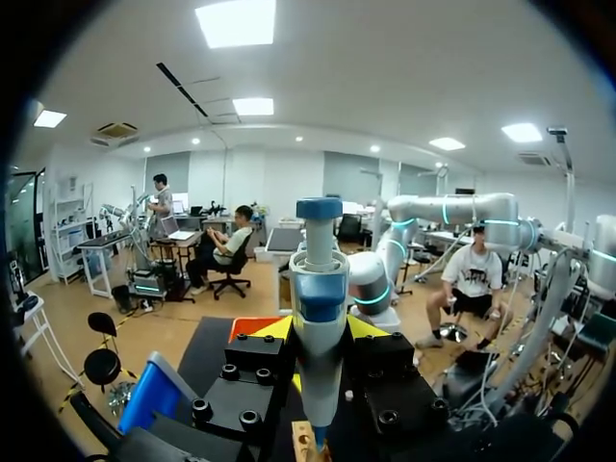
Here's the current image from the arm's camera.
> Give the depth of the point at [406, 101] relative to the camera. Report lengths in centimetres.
206.5 cm
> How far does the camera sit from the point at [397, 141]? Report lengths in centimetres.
380.5 cm
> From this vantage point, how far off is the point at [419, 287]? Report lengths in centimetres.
289.9 cm
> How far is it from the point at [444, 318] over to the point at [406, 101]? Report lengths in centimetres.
282.9 cm
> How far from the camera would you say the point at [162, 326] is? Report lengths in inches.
58.6 in
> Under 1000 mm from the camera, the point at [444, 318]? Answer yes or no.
no
